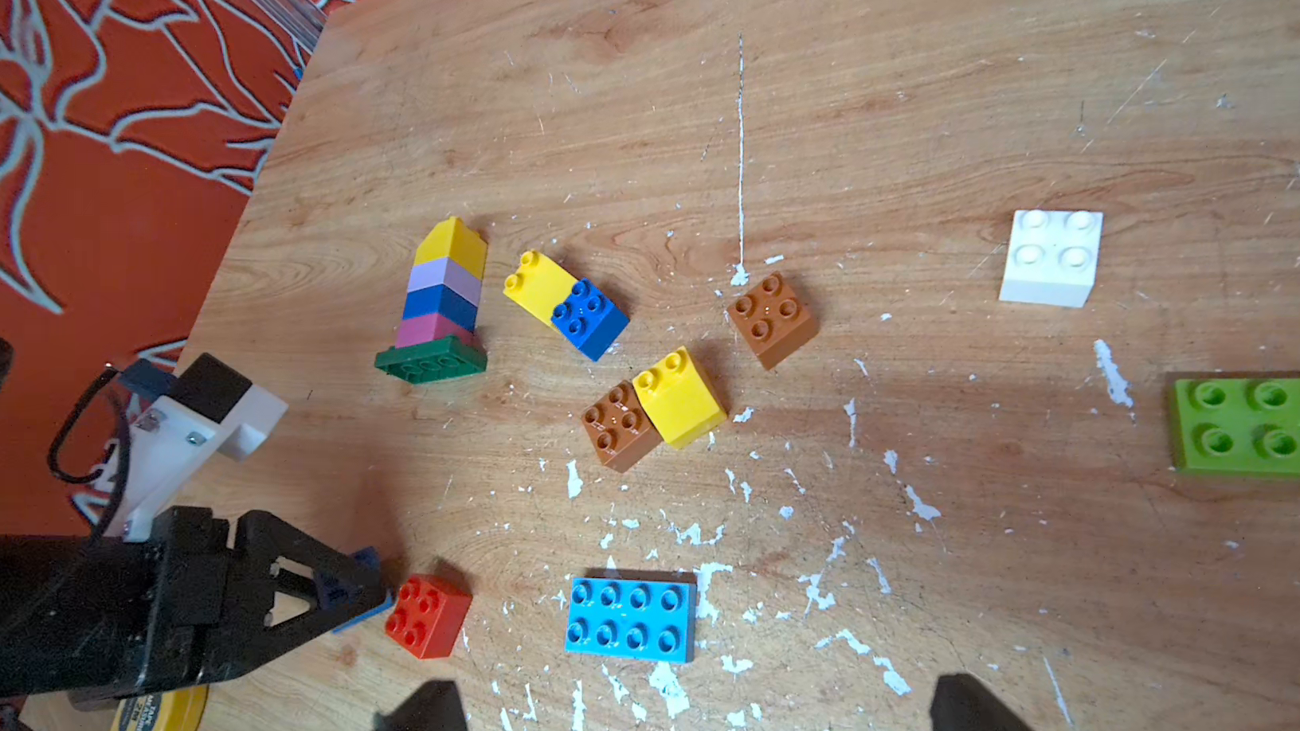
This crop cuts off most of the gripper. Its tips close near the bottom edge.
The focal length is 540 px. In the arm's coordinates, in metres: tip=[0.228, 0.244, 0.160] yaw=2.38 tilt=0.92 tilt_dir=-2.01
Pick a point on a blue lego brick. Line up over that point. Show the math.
Blue lego brick: pixel (629, 619)
Going straight down, the gripper lands at: (836, 667)
Gap right in the picture ≈ -0.092 m
Gap up in the picture ≈ 0.017 m
Picture right, in the arm's axes = (cos(yaw), sin(yaw)) = (cos(2.38), sin(2.38)) = (-0.724, 0.690)
Picture up, in the arm's axes = (-sin(yaw), cos(yaw)) = (-0.690, -0.724)
Move = gap right · picture right + gap up · picture up = -0.092 · (-0.724, 0.690) + 0.017 · (-0.690, -0.724) = (0.055, -0.076) m
New position = tip + move = (0.228, 0.244) + (0.055, -0.076) = (0.283, 0.168) m
Length of the move = √(0.055² + (-0.076)²) = 0.094 m
Lined up already (within 0.02 m)? 0.094 ≥ 0.02, so no
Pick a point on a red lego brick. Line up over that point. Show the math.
Red lego brick: pixel (428, 616)
Going straight down, the gripper lands at: (836, 667)
Gap right in the picture ≈ -0.208 m
Gap up in the picture ≈ 0.018 m
Picture right, in the arm's axes = (cos(yaw), sin(yaw)) = (cos(2.38), sin(2.38)) = (-0.724, 0.690)
Picture up, in the arm's axes = (-sin(yaw), cos(yaw)) = (-0.690, -0.724)
Move = gap right · picture right + gap up · picture up = -0.208 · (-0.724, 0.690) + 0.018 · (-0.690, -0.724) = (0.138, -0.157) m
New position = tip + move = (0.228, 0.244) + (0.138, -0.157) = (0.366, 0.087) m
Length of the move = √(0.138² + (-0.157)²) = 0.209 m
Lined up already (within 0.02 m)? 0.209 ≥ 0.02, so no
